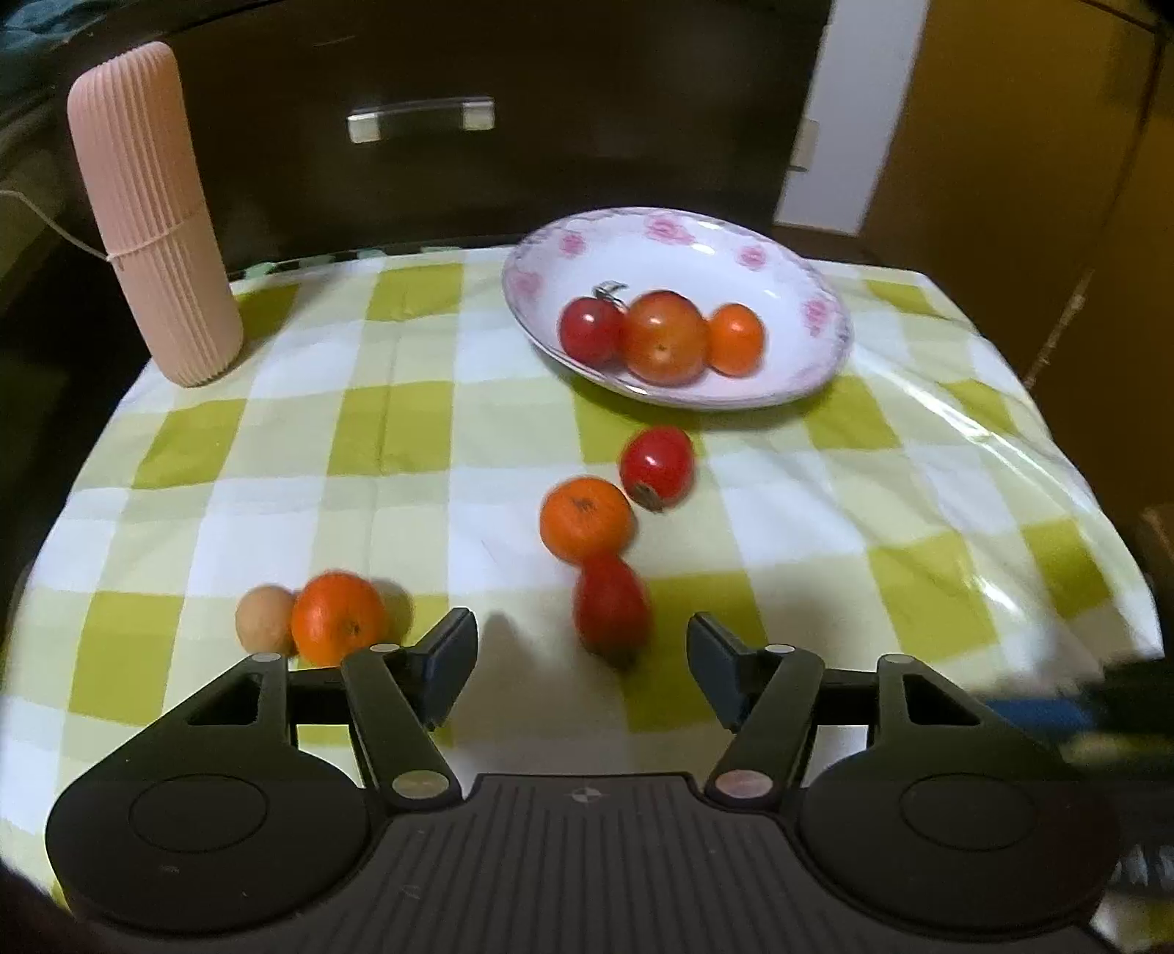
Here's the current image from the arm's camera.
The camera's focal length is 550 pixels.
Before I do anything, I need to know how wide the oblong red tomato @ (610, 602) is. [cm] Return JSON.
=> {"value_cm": 2.6}
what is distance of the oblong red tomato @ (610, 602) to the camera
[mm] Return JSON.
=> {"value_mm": 172}
